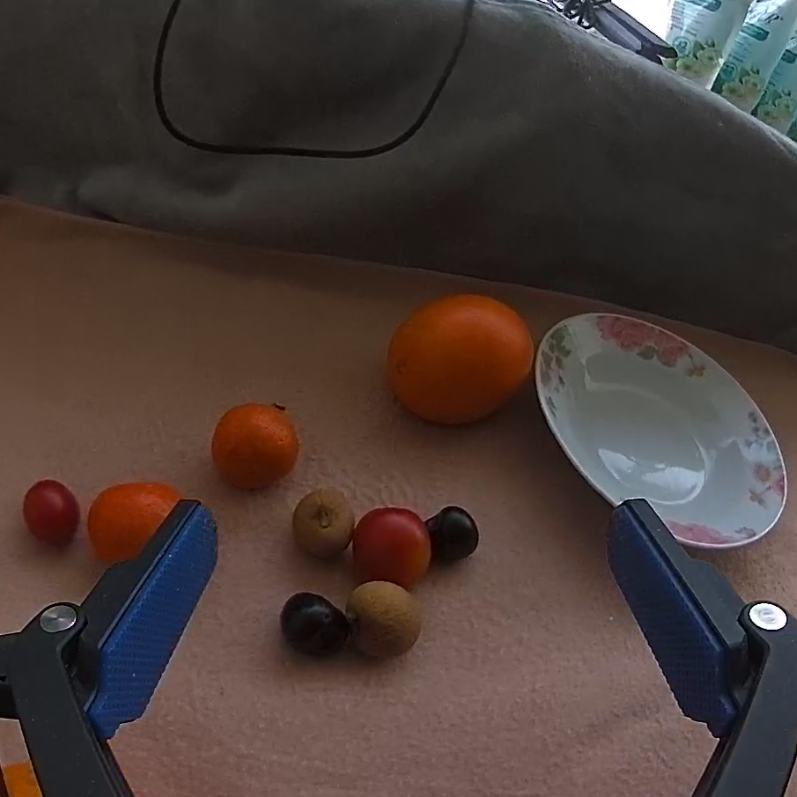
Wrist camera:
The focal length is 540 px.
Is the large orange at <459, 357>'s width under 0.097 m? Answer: Yes.
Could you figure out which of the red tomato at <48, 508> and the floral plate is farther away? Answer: floral plate
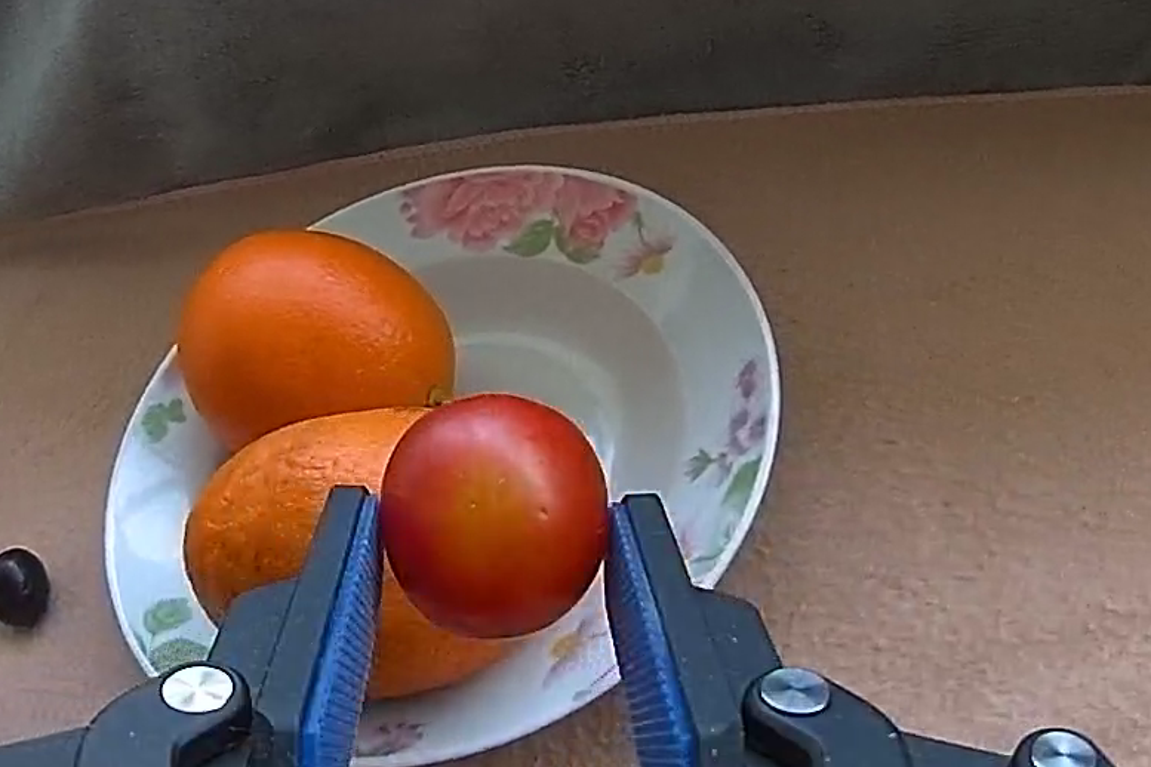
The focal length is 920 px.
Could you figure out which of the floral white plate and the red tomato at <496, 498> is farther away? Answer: floral white plate
